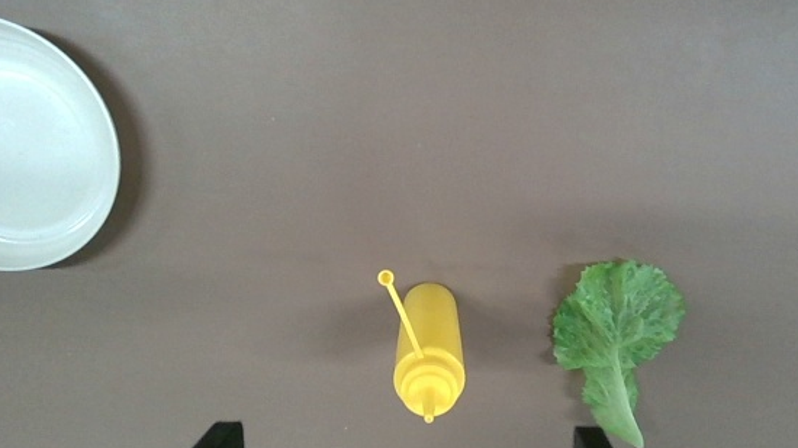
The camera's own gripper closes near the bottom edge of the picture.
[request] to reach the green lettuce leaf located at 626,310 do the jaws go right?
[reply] Yes.
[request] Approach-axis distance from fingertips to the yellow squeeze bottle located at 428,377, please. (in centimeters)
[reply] Something like 18.8 cm.
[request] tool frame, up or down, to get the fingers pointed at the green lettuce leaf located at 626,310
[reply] For pointing at the green lettuce leaf located at 626,310, the required vertical shift in the tool frame is down.
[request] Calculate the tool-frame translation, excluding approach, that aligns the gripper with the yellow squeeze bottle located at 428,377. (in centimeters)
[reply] You'd move 0.1 cm to the left and 5.3 cm down.
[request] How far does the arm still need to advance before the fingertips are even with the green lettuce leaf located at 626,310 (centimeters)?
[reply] 32.8 cm from the fingertips.
